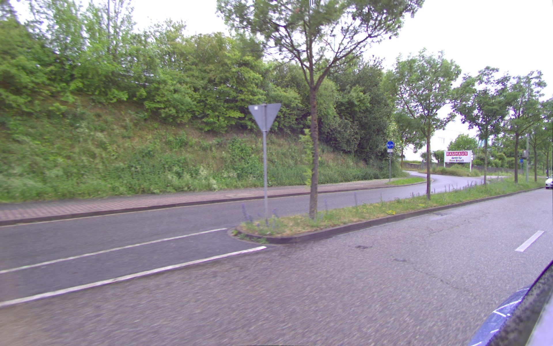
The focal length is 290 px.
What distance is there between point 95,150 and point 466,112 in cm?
2056

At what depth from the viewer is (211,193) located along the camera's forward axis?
41.1 ft

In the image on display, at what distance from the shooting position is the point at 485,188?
17.6m

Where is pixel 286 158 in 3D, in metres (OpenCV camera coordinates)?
(0.95, -0.74, 19.66)

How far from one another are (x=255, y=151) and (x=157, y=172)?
670 cm

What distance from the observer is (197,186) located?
43.9 ft

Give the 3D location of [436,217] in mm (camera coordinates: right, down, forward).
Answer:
(5463, 1539, 9527)

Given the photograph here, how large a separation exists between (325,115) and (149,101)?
1290 centimetres

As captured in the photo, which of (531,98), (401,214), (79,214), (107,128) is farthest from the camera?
(531,98)

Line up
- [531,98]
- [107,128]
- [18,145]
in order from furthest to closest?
[531,98] > [107,128] > [18,145]

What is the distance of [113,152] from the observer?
12.2 m

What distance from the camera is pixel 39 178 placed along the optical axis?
9.95 meters

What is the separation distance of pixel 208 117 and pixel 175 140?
2.71 meters

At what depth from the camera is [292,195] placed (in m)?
13.1

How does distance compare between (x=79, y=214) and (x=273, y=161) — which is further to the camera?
(x=273, y=161)

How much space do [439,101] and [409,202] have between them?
441 centimetres

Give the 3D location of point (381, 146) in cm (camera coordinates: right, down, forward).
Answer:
(1067, -220, 2817)

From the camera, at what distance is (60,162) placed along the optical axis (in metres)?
10.5

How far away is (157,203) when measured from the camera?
9.41 m

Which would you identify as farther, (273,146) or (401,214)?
(273,146)

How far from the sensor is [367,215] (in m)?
8.51

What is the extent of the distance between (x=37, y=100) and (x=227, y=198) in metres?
8.36

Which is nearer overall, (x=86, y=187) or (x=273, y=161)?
(x=86, y=187)
